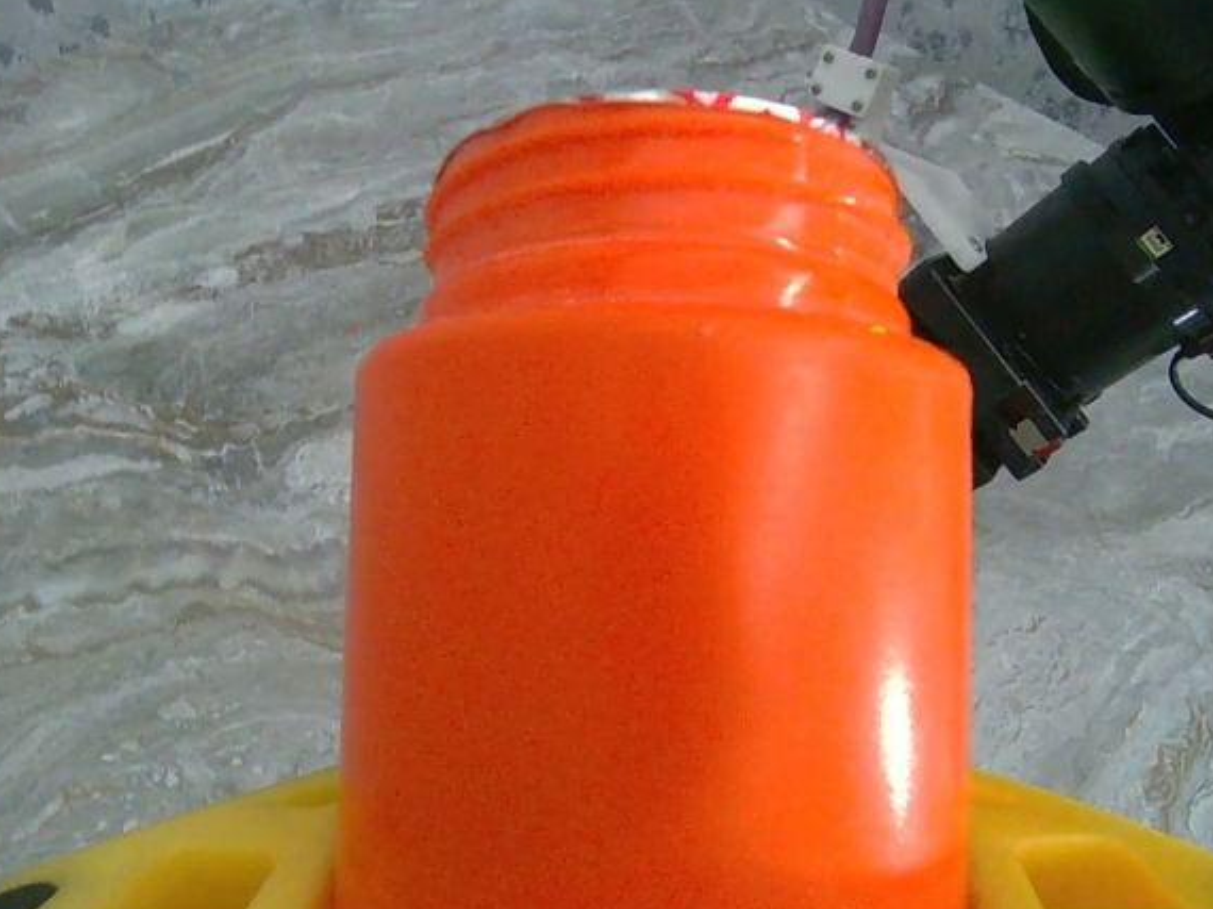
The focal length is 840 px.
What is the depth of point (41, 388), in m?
0.320
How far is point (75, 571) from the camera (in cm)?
28.0
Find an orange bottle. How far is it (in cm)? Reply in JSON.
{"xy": [662, 580], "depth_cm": 5.3}
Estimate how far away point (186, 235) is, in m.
0.378
